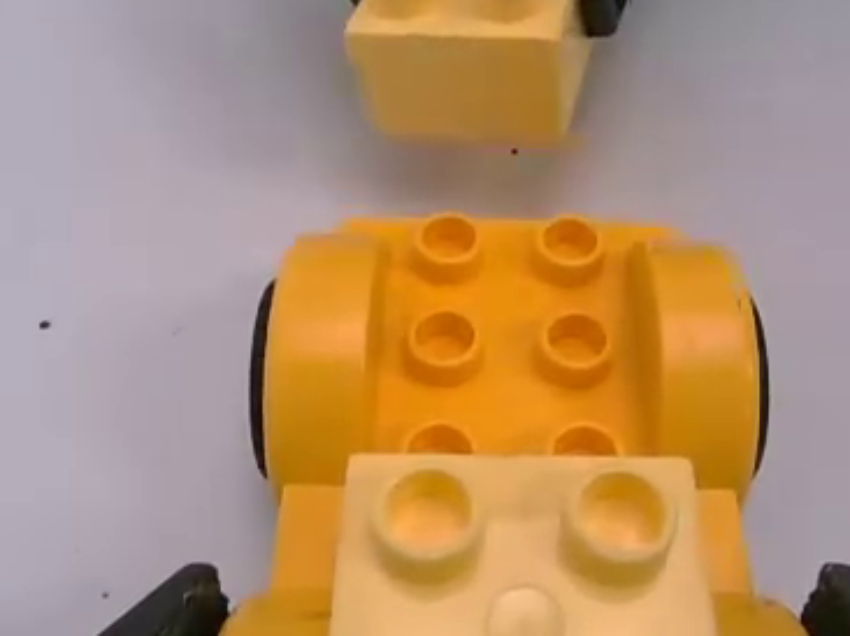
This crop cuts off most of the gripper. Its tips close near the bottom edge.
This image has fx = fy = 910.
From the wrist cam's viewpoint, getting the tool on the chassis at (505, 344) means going up.
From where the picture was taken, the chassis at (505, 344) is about 114 millimeters away.
